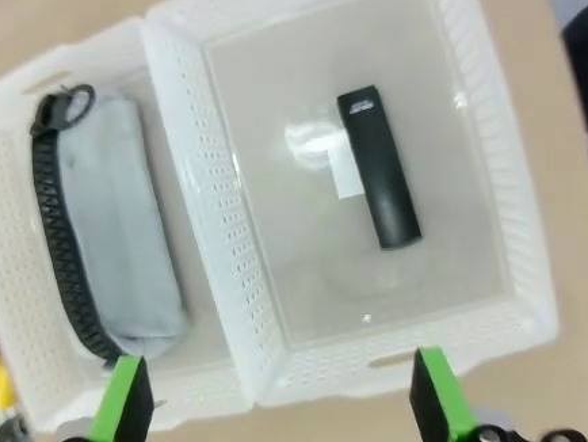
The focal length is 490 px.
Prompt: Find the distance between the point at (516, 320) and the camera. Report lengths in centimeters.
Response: Somewhere near 31.8cm.

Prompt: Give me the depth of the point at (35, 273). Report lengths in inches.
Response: Roughly 16.4in from the viewpoint.

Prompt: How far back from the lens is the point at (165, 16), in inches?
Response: Estimated at 12.3in.

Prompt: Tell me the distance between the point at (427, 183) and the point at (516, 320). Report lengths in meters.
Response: It's about 0.121m.

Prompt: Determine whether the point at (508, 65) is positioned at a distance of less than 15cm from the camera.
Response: no

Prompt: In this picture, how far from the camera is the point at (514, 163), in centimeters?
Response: Maybe 28.9cm.

